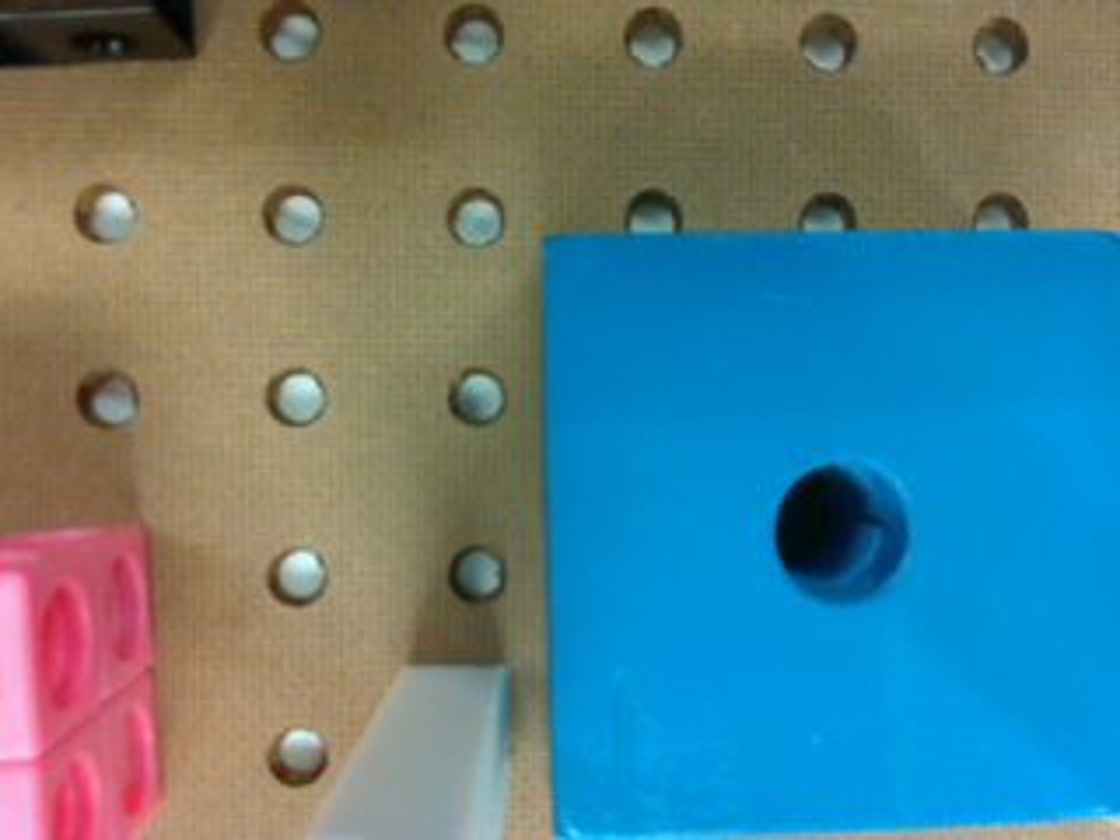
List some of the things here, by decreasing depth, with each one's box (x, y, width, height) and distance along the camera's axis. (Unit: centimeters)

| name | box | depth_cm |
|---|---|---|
| blue cube block | [542, 231, 578, 605] | 14.1 |
| pink plastic cube | [0, 676, 161, 164] | 12.6 |
| pink plastic cube | [0, 525, 154, 235] | 12.2 |

